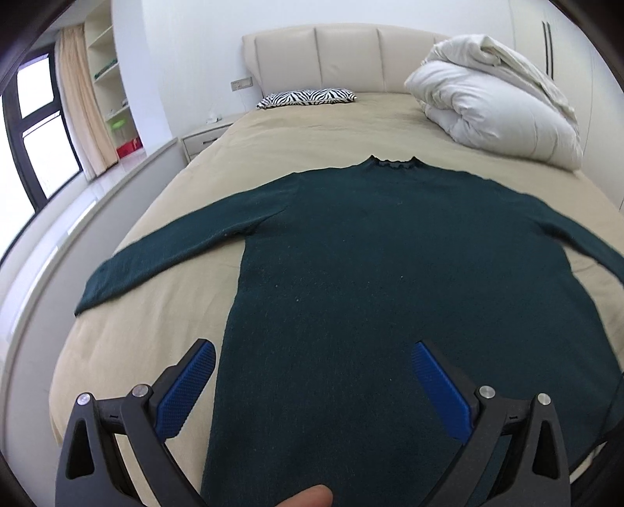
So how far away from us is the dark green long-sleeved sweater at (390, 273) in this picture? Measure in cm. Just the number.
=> 22.8
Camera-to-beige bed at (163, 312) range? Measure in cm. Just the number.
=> 23.1
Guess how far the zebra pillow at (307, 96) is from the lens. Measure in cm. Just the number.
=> 111.1
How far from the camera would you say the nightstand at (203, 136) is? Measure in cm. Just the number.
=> 141.6
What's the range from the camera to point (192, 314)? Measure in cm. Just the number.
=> 22.5
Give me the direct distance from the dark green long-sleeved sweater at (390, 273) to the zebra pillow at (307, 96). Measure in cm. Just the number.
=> 132.5
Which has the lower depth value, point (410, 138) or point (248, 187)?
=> point (248, 187)
